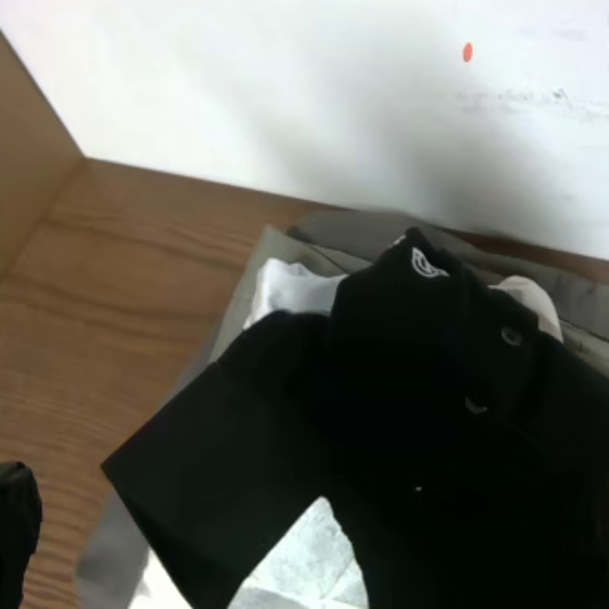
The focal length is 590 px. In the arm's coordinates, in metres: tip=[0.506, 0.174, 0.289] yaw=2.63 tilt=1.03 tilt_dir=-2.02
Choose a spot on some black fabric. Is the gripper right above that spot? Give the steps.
Black fabric: pixel (408, 408)
Spot straight below the gripper: (357, 587)
Offset right in the picture ~ 0.023 m
Offset up in the picture ~ 0.067 m
Picture right, in the arm's axes = (cos(yaw), sin(yaw)) = (cos(2.63), sin(2.63)) = (-0.872, 0.490)
Picture up, in the arm's axes = (-sin(yaw), cos(yaw)) = (-0.490, -0.872)
Move = offset right * picture right + offset up * picture up = 0.023 * (-0.872, 0.490) + 0.067 * (-0.490, -0.872) = (-0.053, -0.047) m
Target = tip + move = (0.506, 0.174) + (-0.053, -0.047) = (0.453, 0.127) m
Length of the move = sqrt((-0.053)**2 + (-0.047)**2) = 0.071 m
Lined up (within 0.02 m)? 0.071 >= 0.02, so no
